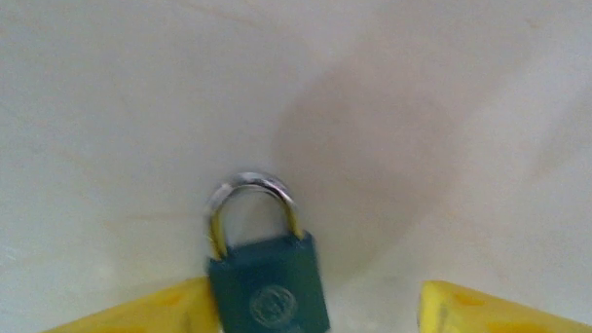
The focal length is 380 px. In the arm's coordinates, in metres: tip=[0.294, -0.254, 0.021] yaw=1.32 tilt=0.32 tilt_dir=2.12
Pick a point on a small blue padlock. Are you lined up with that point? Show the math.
Small blue padlock: pixel (267, 287)
Where the gripper would land: (318, 300)
Gap right in the picture ≈ -0.014 m
Gap up in the picture ≈ 0.009 m
Picture right, in the arm's axes = (cos(yaw), sin(yaw)) = (cos(1.32), sin(1.32)) = (0.248, 0.969)
Picture up, in the arm's axes = (-sin(yaw), cos(yaw)) = (-0.969, 0.248)
Move = gap right × picture right + gap up × picture up = -0.014 × (0.248, 0.969) + 0.009 × (-0.969, 0.248) = (-0.012, -0.011) m
Target = tip + move = (0.294, -0.254) + (-0.012, -0.011) = (0.282, -0.265) m
Distance to move = √((-0.012)² + (-0.011)²) = 0.016 m
Lined up (within 0.02 m)? 0.016 < 0.02, so yes
